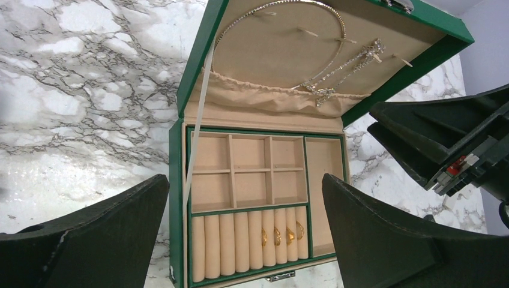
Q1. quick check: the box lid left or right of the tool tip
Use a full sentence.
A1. For alignment with the box lid, the direction of travel is right.

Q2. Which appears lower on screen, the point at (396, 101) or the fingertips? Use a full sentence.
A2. The fingertips are lower in the picture.

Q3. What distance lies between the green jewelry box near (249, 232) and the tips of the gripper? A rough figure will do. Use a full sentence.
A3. The Euclidean distance from the gripper fingertips to the green jewelry box is 0.15 m.

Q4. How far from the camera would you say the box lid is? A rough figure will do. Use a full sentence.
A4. The box lid has a depth from the camera of 0.21 m.

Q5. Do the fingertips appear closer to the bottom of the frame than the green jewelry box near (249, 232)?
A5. No.

